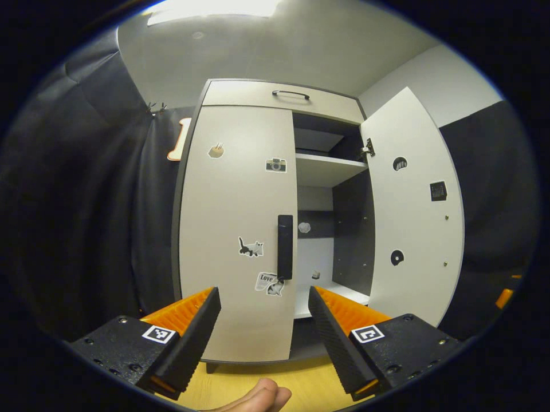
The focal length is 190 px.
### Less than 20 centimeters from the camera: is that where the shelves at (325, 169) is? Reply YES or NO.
NO

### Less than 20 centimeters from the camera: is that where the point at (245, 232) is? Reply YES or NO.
NO

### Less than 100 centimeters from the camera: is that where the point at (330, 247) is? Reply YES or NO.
YES

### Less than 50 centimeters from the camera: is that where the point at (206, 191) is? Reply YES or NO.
YES

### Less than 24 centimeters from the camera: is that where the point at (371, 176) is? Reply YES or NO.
NO

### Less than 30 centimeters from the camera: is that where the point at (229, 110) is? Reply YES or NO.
NO

